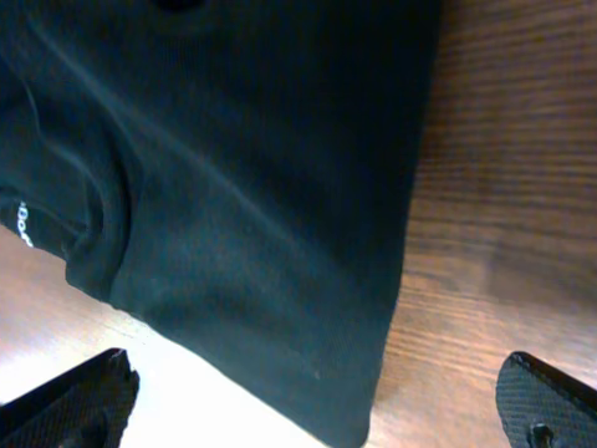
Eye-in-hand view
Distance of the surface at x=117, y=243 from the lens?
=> around 16.9 centimetres
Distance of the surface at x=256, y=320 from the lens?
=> around 13.9 centimetres
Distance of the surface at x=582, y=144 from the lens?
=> around 8.8 centimetres
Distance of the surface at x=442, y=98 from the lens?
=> around 10.5 centimetres
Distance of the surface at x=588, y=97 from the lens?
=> around 8.5 centimetres
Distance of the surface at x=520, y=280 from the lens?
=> around 10.6 centimetres
